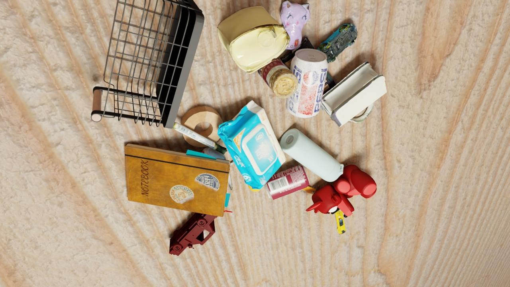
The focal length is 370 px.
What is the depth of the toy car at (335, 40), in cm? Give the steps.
Endpoints: (325, 53), (355, 26)
True size ~ 9.0 cm
Size in pixels = sqrt((355 - 325)**2 + (53 - 26)**2) = 40 px
Distance = focal length * true size / size in pixels = 370 * 9.0 / 40 = 83.2 cm
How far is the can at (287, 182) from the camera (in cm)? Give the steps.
Endpoints: (267, 190), (307, 175)
True size ~ 11.3 cm
Size in pixels = sqrt((307 - 267)**2 + (190 - 175)**2) = 43 px
Distance = focal length * true size / size in pixels = 370 * 11.3 / 43 = 97.2 cm
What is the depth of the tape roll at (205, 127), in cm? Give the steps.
Endpoints: (180, 121), (223, 121)
True size ~ 9.6 cm
Size in pixels = 223 - 180 = 43 px
Distance = focal length * true size / size in pixels = 370 * 9.6 / 43 = 82.6 cm
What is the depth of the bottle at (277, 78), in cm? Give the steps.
Endpoints: (267, 64), (292, 95)
True size ~ 8.2 cm
Size in pixels = sqrt((292 - 267)**2 + (95 - 64)**2) = 40 px
Distance = focal length * true size / size in pixels = 370 * 8.2 / 40 = 75.8 cm
